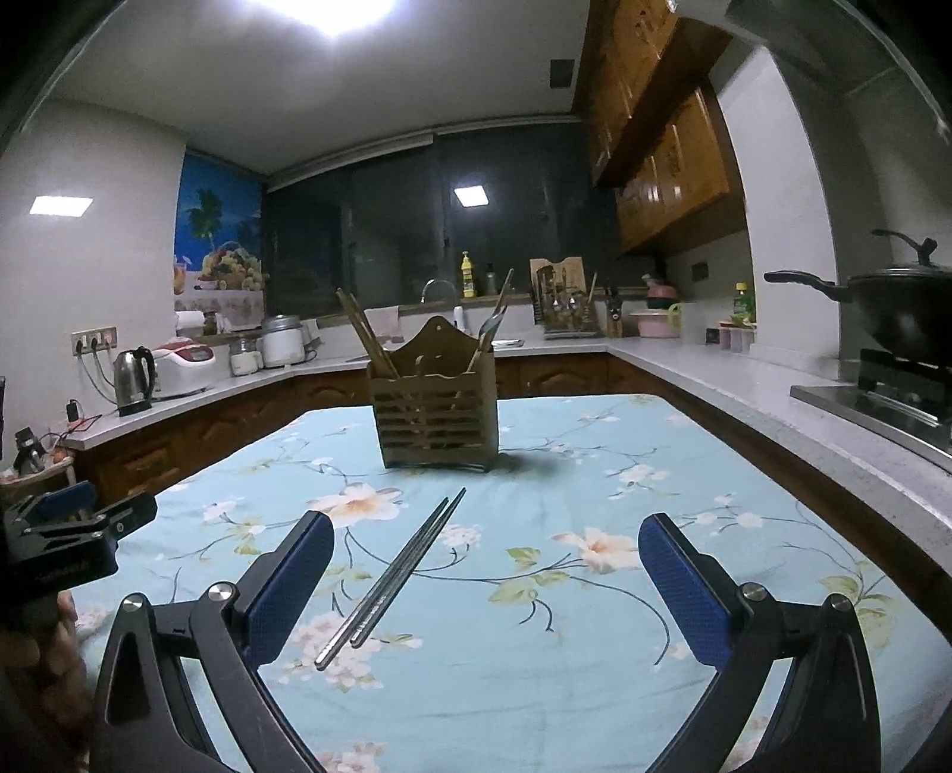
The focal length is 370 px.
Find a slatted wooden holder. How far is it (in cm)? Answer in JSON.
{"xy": [438, 414], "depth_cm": 43.1}
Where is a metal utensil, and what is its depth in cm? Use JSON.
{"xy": [438, 516], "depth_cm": 33.3}
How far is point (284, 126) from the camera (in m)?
1.476
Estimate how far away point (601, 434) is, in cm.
51.3
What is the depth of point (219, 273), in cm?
175.6
